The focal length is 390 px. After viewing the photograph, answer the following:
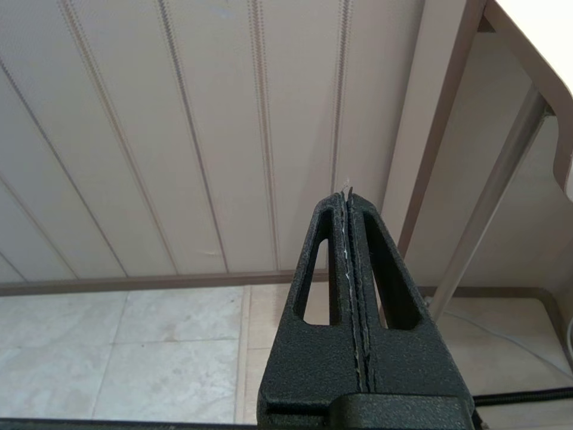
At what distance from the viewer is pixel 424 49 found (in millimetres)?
501

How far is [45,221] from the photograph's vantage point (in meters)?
0.829

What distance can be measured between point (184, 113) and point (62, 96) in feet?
0.603

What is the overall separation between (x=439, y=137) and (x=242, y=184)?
0.396 m

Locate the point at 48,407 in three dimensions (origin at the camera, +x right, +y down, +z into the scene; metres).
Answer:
(-0.486, 0.394, 0.823)

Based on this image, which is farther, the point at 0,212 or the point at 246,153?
the point at 0,212

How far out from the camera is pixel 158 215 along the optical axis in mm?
816

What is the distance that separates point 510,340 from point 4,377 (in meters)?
1.134

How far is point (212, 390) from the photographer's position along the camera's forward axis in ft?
2.669

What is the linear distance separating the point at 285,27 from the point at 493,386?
0.814 m

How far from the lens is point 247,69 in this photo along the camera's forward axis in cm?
59.4

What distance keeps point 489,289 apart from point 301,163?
0.607 meters

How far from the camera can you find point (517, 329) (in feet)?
2.929

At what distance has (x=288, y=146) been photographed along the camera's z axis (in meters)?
0.696

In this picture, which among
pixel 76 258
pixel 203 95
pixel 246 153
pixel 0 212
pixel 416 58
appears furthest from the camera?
pixel 76 258

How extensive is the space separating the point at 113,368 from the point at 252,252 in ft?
1.270

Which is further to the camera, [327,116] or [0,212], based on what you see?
[0,212]

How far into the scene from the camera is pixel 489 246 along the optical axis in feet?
2.739

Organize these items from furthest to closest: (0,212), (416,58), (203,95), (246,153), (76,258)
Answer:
(76,258) > (0,212) > (246,153) > (203,95) > (416,58)

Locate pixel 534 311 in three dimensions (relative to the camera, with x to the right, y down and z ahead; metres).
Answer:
(0.613, 0.238, 0.924)

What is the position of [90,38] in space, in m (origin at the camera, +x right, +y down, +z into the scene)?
(-0.272, -0.246, 0.563)

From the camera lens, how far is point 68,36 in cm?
56.2

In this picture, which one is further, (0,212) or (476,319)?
(476,319)
